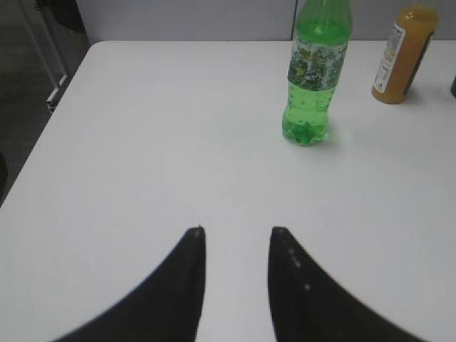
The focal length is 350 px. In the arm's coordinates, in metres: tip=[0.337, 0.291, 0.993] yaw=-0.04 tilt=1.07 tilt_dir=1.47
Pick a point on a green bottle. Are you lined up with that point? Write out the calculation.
Green bottle: at (323, 23)
Spot straight below the gripper: below the picture
Offset right in the picture ≈ 0.102 m
Offset up in the picture ≈ 0.303 m
Picture right, in the arm's axes = (cos(yaw), sin(yaw)) = (cos(-0.04), sin(-0.04)) = (0.999, -0.040)
Picture up, in the arm's axes = (-sin(yaw), cos(yaw)) = (0.040, 0.999)
Move = offset right × picture right + offset up × picture up = 0.102 × (0.999, -0.040) + 0.303 × (0.040, 0.999) = (0.114, 0.299) m
New position = tip + move = (0.337, 0.291) + (0.114, 0.299) = (0.451, 0.590) m
Length of the move = √(0.114² + 0.299²) = 0.320 m
Lined up (within 0.02 m)? 0.320 ≥ 0.02, so no
